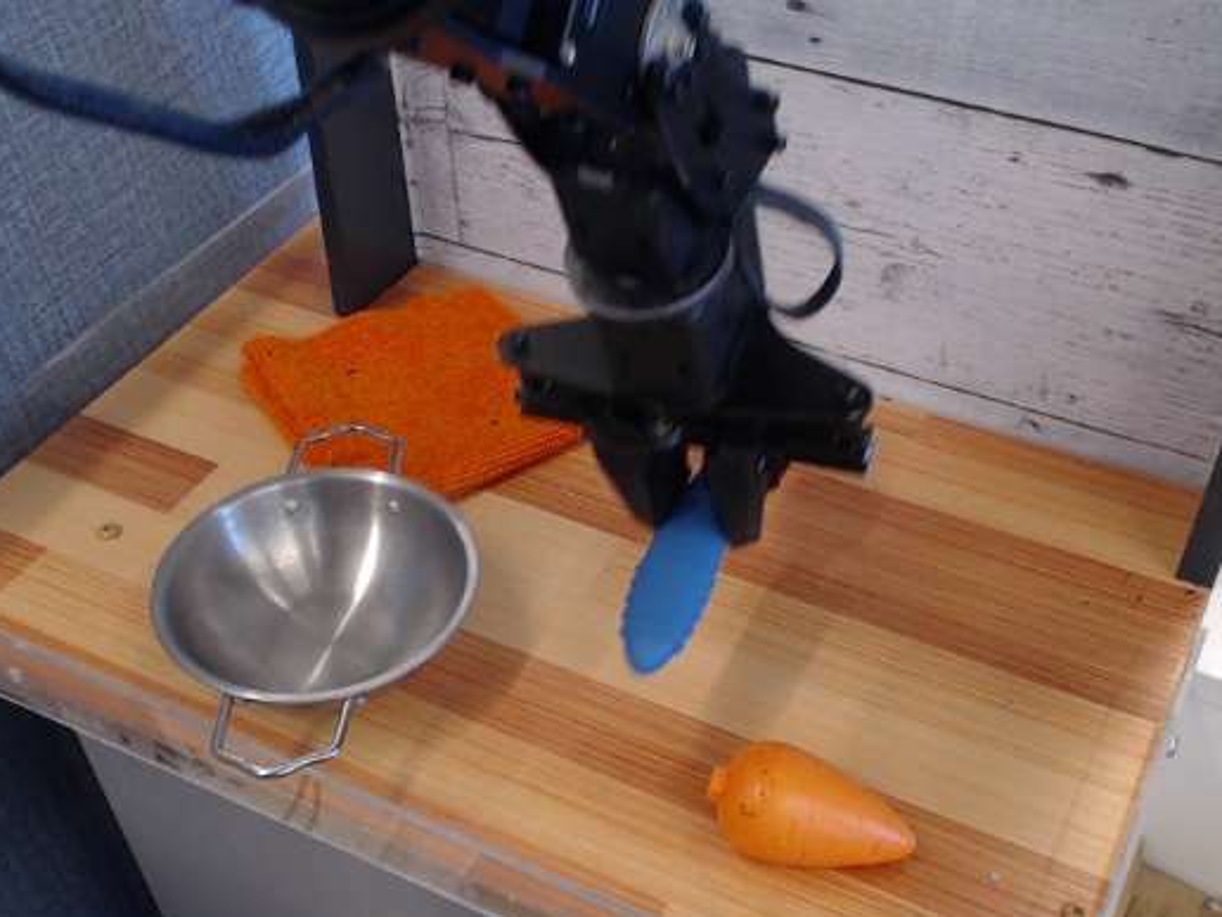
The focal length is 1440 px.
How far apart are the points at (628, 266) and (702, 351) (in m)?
0.03
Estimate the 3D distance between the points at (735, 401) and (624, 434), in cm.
3.8
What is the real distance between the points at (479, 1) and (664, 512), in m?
0.22
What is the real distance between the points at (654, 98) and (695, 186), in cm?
3.0
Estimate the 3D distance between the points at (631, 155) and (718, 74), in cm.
2.6
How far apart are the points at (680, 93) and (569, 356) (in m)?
0.12
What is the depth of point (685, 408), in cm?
37.0
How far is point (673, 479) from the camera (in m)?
0.43
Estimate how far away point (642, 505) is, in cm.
41.8
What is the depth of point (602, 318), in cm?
33.5
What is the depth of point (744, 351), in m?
0.38
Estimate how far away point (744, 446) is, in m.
0.38
